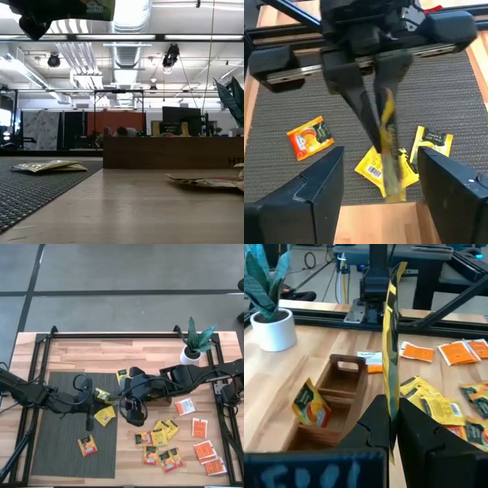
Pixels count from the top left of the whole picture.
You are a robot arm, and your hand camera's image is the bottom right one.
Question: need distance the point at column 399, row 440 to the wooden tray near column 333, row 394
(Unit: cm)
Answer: 29 centimetres

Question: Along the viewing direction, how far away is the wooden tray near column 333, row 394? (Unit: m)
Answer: 0.38 metres

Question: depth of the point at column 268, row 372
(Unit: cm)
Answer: 49 centimetres

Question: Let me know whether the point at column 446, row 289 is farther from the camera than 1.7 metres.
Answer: No

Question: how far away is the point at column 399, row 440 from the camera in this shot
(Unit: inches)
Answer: 4 inches

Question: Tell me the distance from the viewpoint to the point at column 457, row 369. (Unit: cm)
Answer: 50 centimetres

